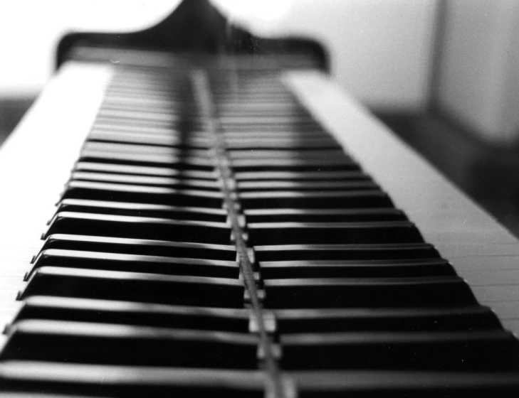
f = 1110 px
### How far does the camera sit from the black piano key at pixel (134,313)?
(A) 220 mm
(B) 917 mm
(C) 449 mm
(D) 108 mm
C

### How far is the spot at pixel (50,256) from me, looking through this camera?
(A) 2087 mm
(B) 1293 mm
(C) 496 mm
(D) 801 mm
C

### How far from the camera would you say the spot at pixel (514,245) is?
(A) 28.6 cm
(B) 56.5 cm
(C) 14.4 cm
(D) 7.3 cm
B

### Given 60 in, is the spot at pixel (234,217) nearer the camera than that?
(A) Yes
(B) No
A

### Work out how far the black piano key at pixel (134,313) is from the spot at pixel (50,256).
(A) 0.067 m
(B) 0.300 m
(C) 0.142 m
A

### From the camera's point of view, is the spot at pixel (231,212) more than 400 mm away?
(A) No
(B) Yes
B

